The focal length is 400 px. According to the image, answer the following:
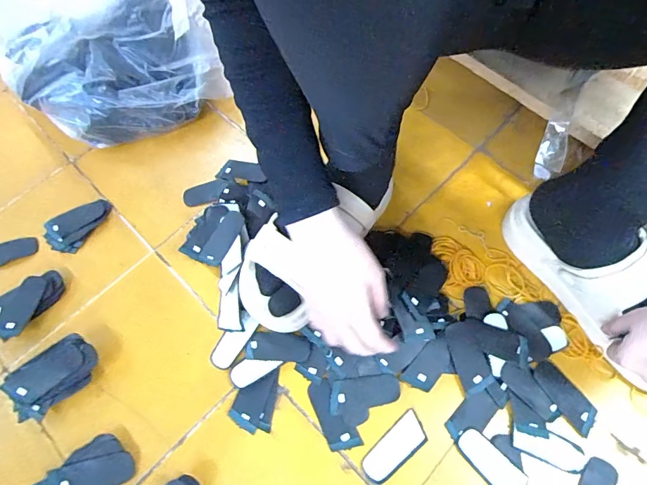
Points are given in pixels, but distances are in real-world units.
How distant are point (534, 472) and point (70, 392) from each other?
47.4 cm

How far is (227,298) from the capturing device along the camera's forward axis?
0.47 m

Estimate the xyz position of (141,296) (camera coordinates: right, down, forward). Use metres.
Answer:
(-0.218, 0.065, 0.487)

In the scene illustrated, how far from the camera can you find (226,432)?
41.3cm

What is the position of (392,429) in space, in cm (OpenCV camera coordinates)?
(7.1, 19.1, 40.8)

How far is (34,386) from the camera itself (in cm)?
41.2

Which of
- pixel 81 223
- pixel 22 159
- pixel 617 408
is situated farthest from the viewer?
pixel 22 159

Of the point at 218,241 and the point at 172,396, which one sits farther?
the point at 218,241

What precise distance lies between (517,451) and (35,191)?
66.1 centimetres

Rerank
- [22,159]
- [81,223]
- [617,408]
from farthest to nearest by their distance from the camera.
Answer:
[22,159] → [81,223] → [617,408]

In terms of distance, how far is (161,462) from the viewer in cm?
40.6

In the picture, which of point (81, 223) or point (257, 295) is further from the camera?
point (81, 223)

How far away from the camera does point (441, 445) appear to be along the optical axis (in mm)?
400

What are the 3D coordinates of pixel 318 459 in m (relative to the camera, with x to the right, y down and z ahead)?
(-0.005, 0.217, 0.402)

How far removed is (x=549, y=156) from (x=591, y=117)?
2.21 inches

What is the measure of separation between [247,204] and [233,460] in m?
0.29

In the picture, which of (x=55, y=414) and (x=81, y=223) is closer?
(x=55, y=414)

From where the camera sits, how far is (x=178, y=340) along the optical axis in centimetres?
46.3

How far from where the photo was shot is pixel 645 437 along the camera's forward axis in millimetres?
395

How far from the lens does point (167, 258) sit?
1.645 ft

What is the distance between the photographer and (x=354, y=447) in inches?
15.85

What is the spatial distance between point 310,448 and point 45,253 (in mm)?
398

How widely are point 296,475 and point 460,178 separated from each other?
1.319 feet
